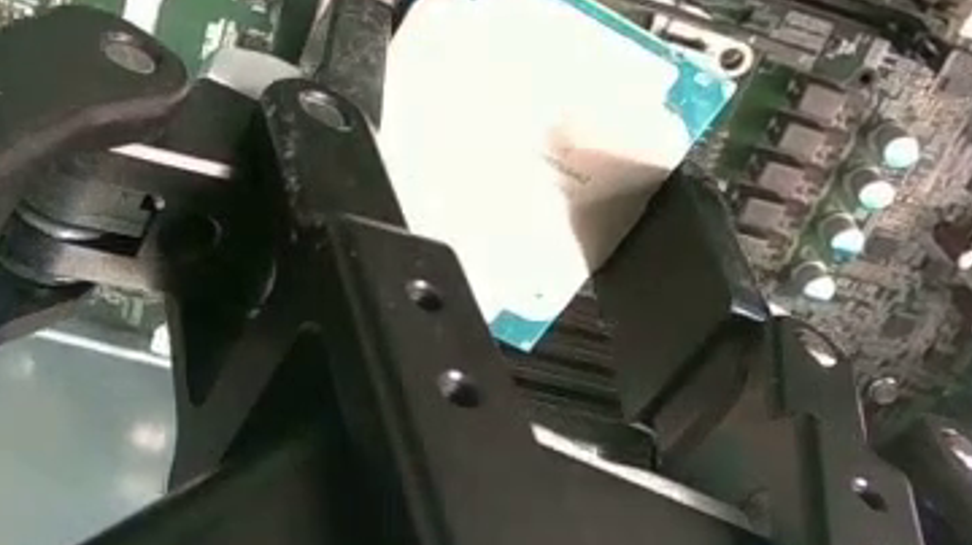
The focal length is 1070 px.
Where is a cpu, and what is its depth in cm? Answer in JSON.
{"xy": [527, 141], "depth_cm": 14.2}
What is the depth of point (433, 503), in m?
0.068
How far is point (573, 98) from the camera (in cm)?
14.0
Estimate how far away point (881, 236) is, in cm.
27.0
